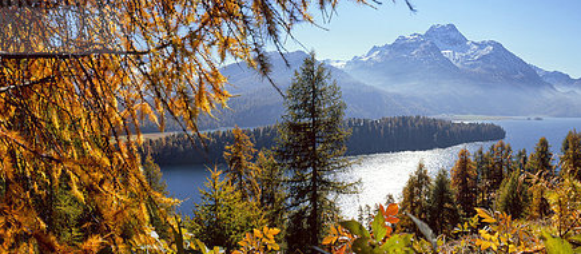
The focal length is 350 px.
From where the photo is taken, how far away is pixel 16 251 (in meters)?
2.05

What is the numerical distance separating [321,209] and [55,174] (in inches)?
570

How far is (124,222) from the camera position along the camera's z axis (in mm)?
1980

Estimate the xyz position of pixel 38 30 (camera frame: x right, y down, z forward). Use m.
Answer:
(-1.44, -0.56, 2.20)

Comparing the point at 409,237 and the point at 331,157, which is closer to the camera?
the point at 409,237

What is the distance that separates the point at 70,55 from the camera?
1.77 m

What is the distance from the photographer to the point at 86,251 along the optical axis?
1568mm

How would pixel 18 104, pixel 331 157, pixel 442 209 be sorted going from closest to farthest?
pixel 18 104, pixel 331 157, pixel 442 209

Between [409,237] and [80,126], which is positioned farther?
[80,126]

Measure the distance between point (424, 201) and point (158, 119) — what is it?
30.6 m

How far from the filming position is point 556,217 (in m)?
2.10

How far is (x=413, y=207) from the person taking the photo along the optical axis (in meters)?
29.4

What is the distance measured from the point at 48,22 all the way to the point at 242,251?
1716 mm

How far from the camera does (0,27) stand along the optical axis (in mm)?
2255

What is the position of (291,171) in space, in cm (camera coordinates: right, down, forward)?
(14, 220, 1724)

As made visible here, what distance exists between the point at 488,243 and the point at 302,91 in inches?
566

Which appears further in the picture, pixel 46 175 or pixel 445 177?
pixel 445 177

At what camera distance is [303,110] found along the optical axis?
15996 mm

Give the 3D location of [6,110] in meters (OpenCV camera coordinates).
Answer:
(-1.61, -0.09, 2.20)

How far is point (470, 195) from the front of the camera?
36.8m

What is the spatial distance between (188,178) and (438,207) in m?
52.3

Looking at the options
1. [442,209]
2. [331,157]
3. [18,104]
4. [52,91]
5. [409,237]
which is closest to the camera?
[409,237]

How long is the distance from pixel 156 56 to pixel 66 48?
1.68 feet
